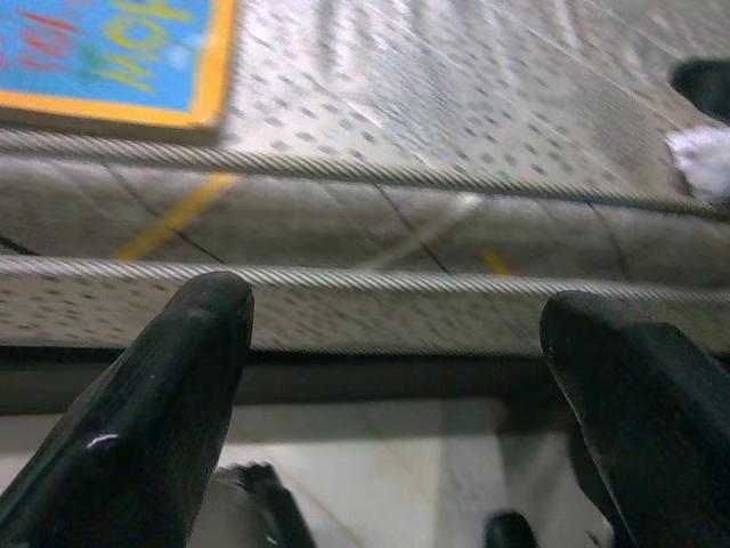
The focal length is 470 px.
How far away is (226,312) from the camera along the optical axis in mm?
82

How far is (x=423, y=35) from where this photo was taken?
0.342 m

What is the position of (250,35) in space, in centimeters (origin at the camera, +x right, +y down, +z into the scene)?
(-7.6, -15.8, 30.2)

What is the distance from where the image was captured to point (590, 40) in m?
0.389

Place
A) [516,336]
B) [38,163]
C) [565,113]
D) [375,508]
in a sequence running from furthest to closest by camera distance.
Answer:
[375,508] → [516,336] → [565,113] → [38,163]

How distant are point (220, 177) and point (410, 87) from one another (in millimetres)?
144

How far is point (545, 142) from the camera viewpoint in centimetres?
31.2

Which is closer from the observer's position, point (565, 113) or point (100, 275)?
point (100, 275)

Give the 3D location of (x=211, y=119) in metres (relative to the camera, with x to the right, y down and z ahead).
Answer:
(-0.083, -0.084, 0.248)

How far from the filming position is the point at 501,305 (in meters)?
0.341

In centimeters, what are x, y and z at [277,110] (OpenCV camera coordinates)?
(-5.3, -9.9, 27.4)

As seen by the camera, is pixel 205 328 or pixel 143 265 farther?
pixel 143 265

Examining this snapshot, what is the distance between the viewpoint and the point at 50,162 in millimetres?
225

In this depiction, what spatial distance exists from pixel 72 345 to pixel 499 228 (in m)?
0.319

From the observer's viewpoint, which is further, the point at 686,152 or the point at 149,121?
the point at 686,152

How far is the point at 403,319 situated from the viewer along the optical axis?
35.4 centimetres

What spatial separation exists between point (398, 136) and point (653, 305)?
0.240 meters

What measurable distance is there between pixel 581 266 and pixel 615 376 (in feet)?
0.871

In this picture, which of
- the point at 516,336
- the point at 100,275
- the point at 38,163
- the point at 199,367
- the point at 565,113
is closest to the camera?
the point at 199,367

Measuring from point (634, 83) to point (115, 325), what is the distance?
0.438m

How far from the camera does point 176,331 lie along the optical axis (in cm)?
7.0

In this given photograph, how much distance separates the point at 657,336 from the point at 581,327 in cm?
1.6

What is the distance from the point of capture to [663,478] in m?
0.065
